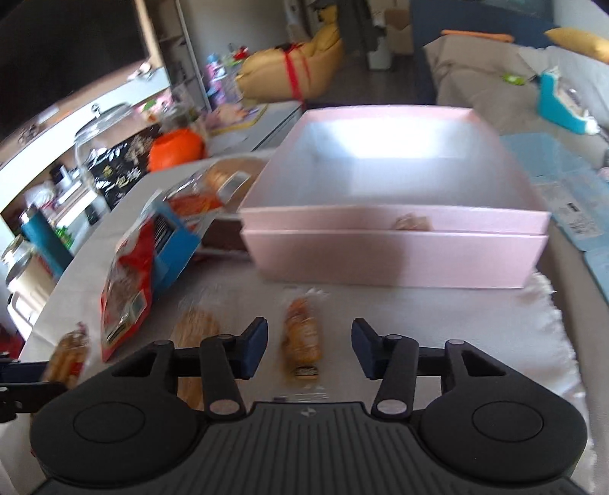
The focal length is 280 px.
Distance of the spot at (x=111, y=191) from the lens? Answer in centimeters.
The spot at (x=111, y=191) sits about 64.2 centimeters away.

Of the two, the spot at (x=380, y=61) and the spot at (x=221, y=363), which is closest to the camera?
That would be the spot at (x=221, y=363).

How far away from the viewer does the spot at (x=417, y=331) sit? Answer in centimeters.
About 16.6 centimeters.

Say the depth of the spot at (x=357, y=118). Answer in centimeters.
29.0 centimeters or so.

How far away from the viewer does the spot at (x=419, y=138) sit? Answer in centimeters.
I'd say 28.9 centimeters.

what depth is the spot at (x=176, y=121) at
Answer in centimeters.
67.3 centimeters, roughly.

